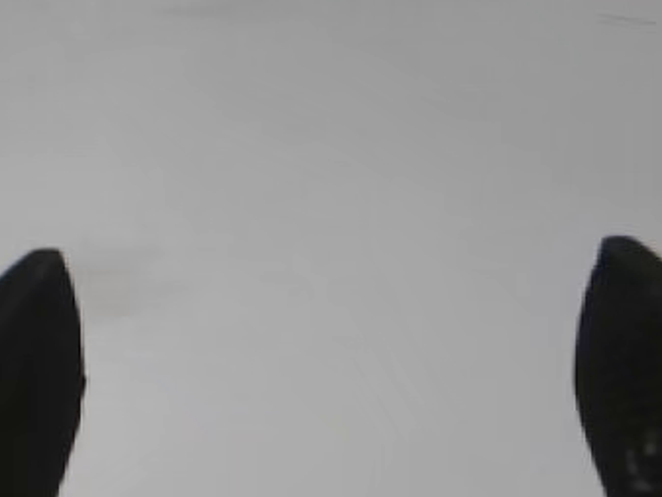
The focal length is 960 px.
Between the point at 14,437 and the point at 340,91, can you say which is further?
the point at 340,91

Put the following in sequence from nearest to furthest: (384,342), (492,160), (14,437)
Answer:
(14,437), (384,342), (492,160)

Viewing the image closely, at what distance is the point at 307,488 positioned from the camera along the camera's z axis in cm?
30.9

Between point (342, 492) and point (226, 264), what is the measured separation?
89mm

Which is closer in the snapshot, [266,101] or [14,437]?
[14,437]

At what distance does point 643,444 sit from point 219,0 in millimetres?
350

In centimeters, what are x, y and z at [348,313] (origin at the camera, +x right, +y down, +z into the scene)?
(0.6, 2.2, 34.2)

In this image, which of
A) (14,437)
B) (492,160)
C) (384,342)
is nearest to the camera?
(14,437)

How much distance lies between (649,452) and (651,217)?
283 millimetres

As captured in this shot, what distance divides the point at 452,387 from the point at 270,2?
0.632 ft

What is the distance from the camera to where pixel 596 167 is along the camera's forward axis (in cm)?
38.2

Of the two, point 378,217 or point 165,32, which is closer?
point 378,217

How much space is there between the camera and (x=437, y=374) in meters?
0.332

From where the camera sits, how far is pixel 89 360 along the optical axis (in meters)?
0.327

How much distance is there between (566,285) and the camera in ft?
1.156

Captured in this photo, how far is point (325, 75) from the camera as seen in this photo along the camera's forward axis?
40.0 centimetres

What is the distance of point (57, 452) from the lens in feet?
0.378

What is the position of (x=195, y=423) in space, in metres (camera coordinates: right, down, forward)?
(-0.043, 0.055, 0.318)

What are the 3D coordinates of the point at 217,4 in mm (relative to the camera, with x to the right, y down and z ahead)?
(-51, -108, 419)

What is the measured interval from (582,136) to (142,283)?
185mm

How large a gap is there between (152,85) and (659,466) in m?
0.320

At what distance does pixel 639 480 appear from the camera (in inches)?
4.25

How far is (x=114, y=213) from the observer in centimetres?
35.8
